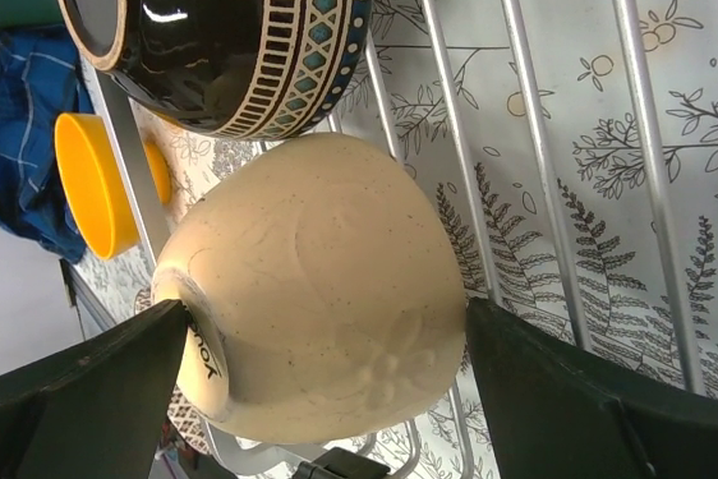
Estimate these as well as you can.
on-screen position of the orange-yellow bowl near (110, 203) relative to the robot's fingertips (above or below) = above
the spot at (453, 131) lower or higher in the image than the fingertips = higher
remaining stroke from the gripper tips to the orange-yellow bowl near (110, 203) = 15.5 cm
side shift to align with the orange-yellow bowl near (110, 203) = left by 14.8 cm
